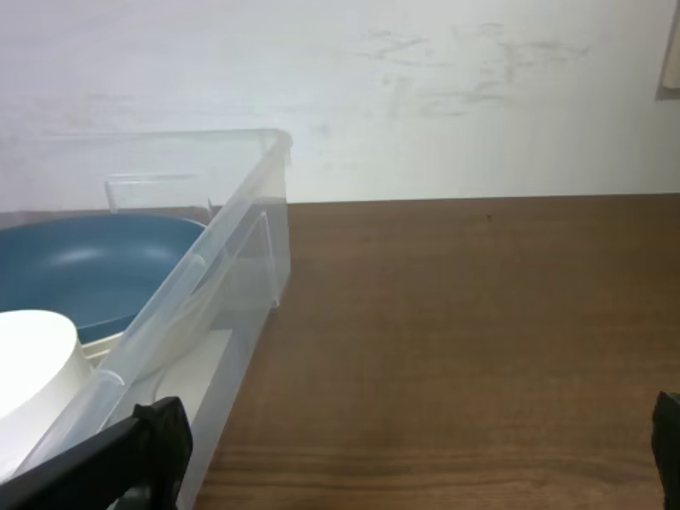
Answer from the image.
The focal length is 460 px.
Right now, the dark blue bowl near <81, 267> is 0.428 metres from the gripper tips.
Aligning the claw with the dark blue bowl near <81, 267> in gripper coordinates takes 0.295 metres to the left and 0.109 metres down.
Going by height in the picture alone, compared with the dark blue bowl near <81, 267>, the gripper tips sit lower.
